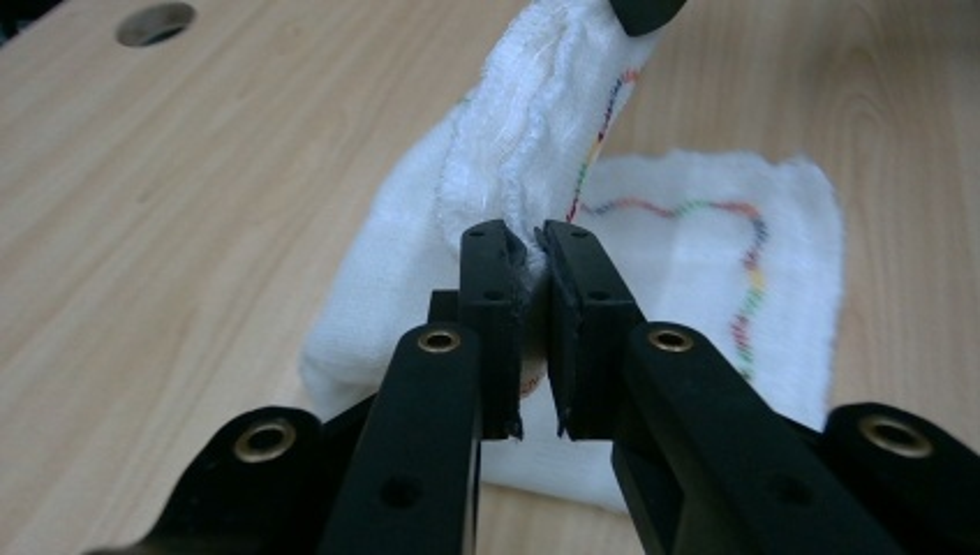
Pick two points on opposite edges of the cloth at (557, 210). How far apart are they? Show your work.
Real span: about 18.6 cm
Opposite edges: (373, 207), (838, 216)
Span in pixels = sqrt((838 - 373)^2 + (216 - 207)^2) = 465 px
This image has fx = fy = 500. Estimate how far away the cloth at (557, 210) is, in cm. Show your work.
Distance = focal length * real span / span in pixels = 500 * 18.6 / 465 = 20.0 cm
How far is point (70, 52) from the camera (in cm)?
30.6
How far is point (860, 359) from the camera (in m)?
0.166
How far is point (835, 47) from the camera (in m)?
0.254
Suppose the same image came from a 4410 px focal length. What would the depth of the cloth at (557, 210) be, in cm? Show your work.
Distance = focal length * real span / span in pixels = 4410 * 18.6 / 465 = 176.4 cm
